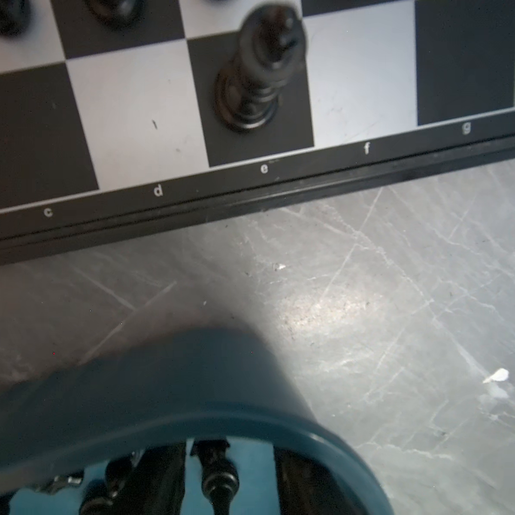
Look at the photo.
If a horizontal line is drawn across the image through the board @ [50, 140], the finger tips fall below it.
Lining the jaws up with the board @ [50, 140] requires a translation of 0.05 m to the left and 0.08 m up.
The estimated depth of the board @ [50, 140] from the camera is 0.09 m.
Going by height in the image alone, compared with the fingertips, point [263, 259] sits higher.
